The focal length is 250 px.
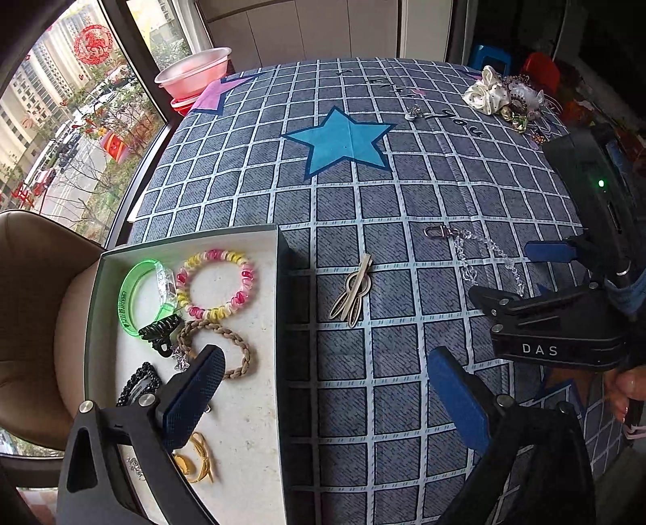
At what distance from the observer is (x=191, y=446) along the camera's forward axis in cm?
14.6

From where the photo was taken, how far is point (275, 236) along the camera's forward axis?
0.184m

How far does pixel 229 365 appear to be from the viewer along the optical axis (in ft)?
0.557

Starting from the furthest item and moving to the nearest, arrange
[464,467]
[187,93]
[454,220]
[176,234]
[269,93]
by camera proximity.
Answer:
1. [187,93]
2. [269,93]
3. [176,234]
4. [454,220]
5. [464,467]

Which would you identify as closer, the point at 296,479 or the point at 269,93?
the point at 296,479

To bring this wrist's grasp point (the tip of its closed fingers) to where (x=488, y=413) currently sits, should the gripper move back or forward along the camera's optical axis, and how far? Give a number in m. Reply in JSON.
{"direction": "back", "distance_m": 0.072}

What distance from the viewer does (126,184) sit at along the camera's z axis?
0.818 m

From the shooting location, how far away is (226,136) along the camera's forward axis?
0.275 metres

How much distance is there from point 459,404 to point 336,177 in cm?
21.3

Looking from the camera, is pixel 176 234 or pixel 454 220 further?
pixel 176 234

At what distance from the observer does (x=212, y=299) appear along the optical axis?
0.189 metres

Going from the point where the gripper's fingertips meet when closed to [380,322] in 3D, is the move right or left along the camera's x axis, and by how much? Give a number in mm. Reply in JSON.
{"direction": "right", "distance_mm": 39}

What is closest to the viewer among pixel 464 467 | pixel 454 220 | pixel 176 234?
pixel 464 467

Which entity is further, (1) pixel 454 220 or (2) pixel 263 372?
(1) pixel 454 220

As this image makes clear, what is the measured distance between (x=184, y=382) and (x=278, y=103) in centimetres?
35.8

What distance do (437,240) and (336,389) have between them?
0.469ft

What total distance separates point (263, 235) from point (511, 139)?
1.151 ft

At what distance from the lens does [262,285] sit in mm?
191

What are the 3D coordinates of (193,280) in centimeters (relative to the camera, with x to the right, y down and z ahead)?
(-11.6, 0.4, 19.7)

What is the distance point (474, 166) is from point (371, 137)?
0.120 metres

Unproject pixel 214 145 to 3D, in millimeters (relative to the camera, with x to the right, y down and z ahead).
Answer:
(-145, -171, 271)

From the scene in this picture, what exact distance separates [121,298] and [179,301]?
0.253 feet

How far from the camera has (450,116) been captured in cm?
25.7

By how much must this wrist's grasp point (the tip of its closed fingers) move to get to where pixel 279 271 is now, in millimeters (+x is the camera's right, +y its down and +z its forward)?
(-31, -38, 35)

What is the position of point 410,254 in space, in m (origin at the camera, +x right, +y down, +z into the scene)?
(0.068, -0.018, 0.190)

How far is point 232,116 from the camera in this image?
294 mm

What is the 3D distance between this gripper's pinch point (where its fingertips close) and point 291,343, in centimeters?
5.4
